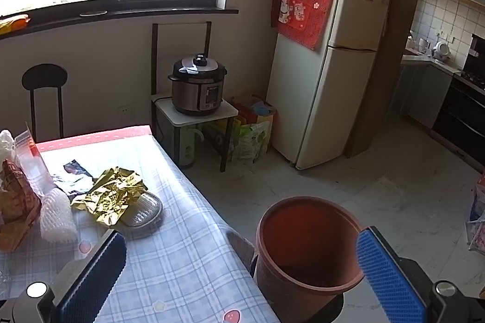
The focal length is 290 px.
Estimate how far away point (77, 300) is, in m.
0.067
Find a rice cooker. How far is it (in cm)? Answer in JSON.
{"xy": [199, 83], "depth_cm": 134.1}
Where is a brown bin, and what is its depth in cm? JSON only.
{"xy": [305, 257], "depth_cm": 70.2}
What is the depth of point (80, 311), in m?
0.068
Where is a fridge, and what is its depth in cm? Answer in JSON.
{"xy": [327, 81], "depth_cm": 151.7}
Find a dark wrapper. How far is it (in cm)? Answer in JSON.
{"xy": [76, 175], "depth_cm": 55.0}
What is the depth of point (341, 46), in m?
1.425
